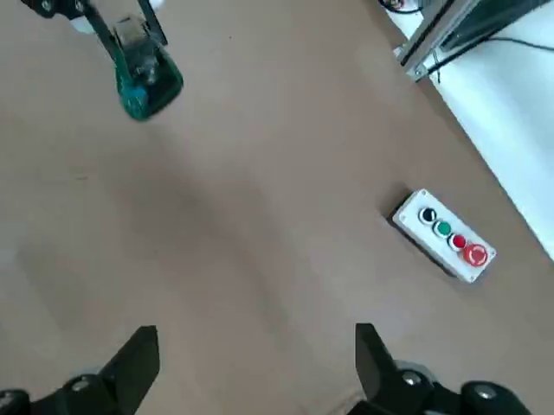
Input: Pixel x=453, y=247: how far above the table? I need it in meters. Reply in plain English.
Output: It's 0.073m up.
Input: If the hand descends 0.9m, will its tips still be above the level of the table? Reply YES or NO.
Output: NO
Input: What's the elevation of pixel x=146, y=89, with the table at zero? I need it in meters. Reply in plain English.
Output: Its height is 0.299m.
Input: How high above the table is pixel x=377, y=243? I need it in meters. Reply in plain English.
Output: It's 0.000m up.
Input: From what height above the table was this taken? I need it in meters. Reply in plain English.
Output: The camera is at 0.637m.
